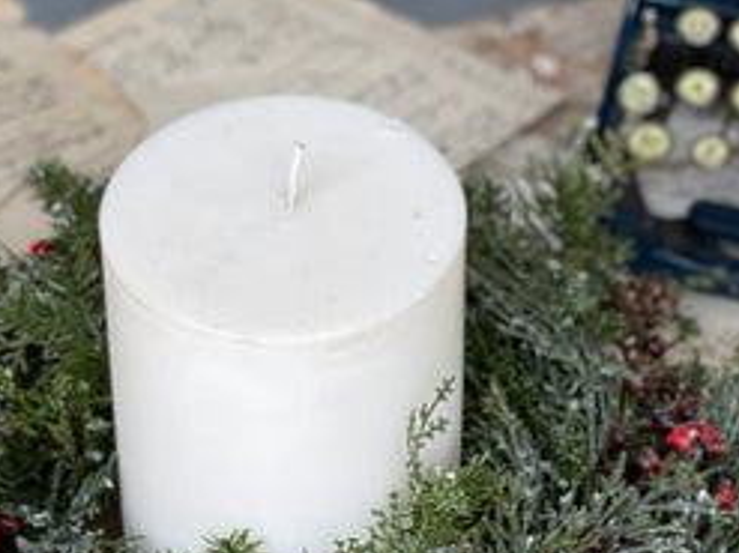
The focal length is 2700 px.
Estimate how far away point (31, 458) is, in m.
0.866
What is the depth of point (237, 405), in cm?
73.1
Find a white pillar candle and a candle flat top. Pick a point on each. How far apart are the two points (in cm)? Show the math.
White pillar candle: pixel (276, 324), depth ~ 71.6 cm
Candle flat top: pixel (282, 219), depth ~ 74.3 cm
Difference in the image plane ~ 3.0 cm
Depth difference = 74.3 - 71.6 = 2.7 cm
Distance = sqrt(difference in the image plane**2 + depth difference**2) = sqrt(3.0**2 + 2.7**2) = 4.0 cm
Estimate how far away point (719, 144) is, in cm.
103.0
